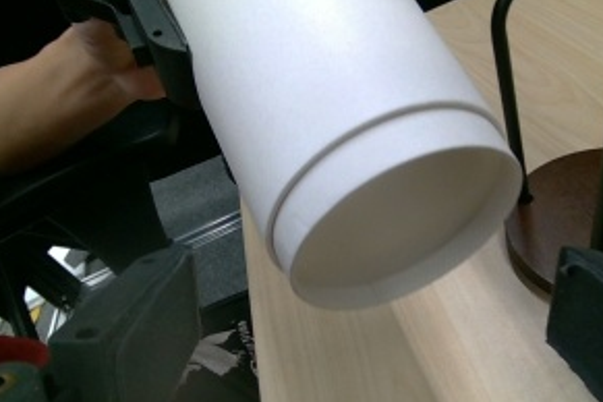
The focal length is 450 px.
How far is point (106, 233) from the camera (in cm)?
44.1
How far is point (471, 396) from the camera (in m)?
0.20
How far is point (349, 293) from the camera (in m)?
0.12
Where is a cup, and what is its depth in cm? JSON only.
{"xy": [361, 146], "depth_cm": 9.1}
